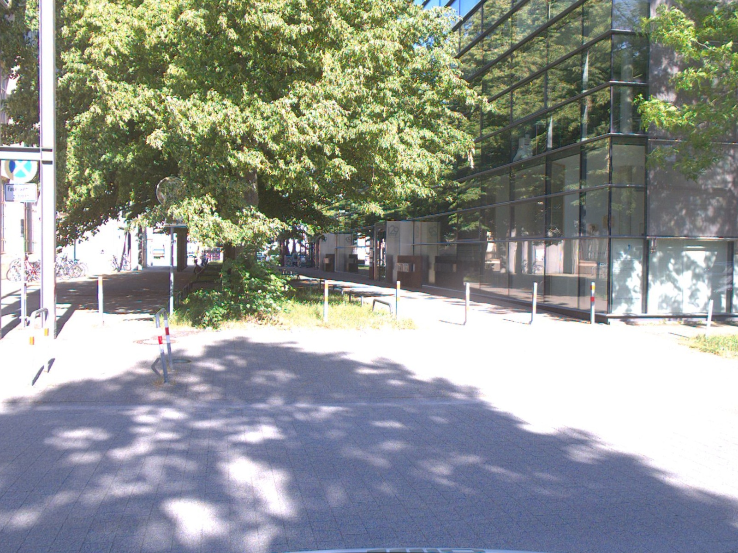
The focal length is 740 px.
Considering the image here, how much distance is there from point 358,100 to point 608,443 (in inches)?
369

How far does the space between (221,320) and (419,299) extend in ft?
32.0

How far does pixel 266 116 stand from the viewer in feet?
39.8

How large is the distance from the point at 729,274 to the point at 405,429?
12.9m

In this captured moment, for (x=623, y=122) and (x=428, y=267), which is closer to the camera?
(x=623, y=122)

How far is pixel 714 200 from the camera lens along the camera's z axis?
16.8m

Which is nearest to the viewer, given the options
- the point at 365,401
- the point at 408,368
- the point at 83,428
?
the point at 83,428

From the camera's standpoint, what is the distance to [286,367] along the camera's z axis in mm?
10862

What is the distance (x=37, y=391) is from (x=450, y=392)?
493 centimetres

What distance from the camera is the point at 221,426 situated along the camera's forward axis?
7.16 metres

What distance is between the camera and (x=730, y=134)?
55.1ft

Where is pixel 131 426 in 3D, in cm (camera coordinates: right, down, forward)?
(-228, 138, 723)

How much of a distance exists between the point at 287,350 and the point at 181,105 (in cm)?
404

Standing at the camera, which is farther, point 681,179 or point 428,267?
point 428,267

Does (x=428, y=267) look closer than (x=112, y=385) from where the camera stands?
No

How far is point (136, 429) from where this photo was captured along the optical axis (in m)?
7.05

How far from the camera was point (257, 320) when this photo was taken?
49.8 feet

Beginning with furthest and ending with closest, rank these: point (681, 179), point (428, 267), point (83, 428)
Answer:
point (428, 267)
point (681, 179)
point (83, 428)

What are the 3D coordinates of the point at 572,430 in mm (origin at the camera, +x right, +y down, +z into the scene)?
(2011, 1446, 7315)

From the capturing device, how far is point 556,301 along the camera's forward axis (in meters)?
22.9

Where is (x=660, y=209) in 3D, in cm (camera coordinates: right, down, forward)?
(652, -143, 1648)

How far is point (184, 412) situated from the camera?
7943 millimetres

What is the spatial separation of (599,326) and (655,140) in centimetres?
424
